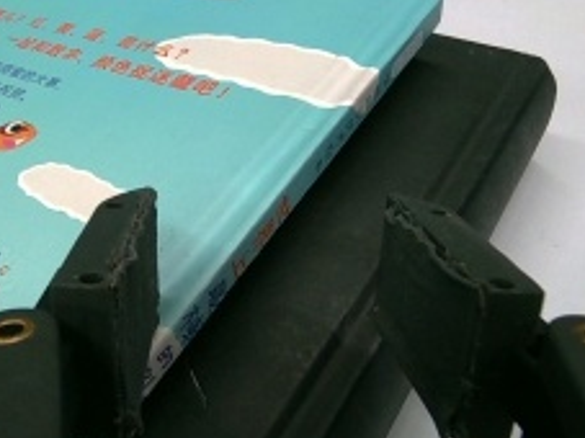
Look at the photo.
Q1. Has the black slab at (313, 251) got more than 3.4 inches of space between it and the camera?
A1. Yes

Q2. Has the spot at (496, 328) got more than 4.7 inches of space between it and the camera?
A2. No

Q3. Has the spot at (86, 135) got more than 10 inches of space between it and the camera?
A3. No

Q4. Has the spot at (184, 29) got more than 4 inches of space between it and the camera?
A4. Yes

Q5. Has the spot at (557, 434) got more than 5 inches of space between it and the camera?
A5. No

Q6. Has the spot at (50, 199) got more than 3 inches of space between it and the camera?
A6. Yes

